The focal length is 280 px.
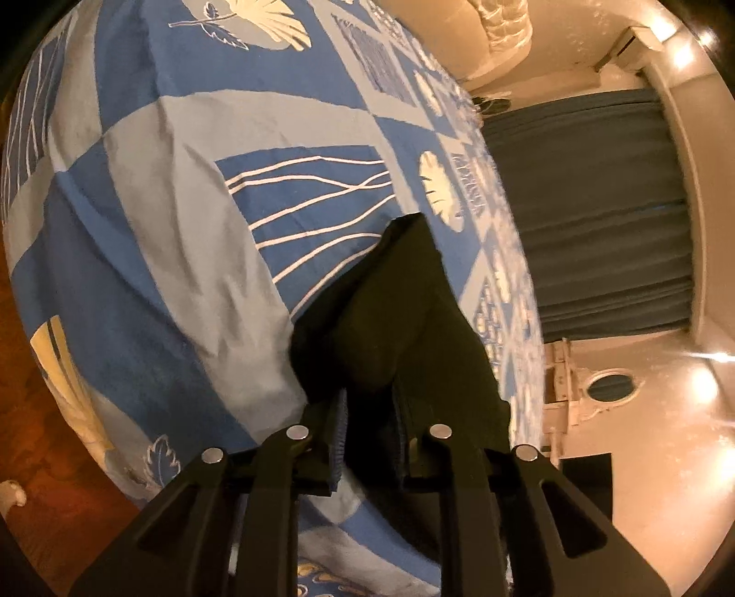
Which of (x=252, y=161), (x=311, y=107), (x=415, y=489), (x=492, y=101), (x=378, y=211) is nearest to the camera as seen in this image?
(x=415, y=489)

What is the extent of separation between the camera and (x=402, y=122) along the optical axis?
0.284 meters

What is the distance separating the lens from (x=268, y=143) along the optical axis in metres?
0.120

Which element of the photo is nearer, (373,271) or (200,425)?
(200,425)

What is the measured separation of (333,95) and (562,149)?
10.231ft

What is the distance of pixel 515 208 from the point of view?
2629 millimetres

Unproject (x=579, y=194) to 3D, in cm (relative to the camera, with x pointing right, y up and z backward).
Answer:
(223.8, 118.3, -216.7)

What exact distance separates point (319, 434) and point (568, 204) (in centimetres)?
328.4

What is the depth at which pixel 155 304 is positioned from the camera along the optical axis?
78 millimetres

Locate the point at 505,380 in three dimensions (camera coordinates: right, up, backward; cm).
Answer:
(24.7, -13.4, -45.2)

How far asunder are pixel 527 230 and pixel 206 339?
3275mm

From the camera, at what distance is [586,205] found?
7.153ft

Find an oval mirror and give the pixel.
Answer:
(607, 391)

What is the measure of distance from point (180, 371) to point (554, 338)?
3.908 metres

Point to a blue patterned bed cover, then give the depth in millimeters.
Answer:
(161, 230), 78 millimeters

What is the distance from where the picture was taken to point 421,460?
7.1 centimetres

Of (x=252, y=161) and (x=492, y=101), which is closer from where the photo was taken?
(x=252, y=161)

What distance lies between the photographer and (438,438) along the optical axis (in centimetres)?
7.4

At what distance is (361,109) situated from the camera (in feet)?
0.681
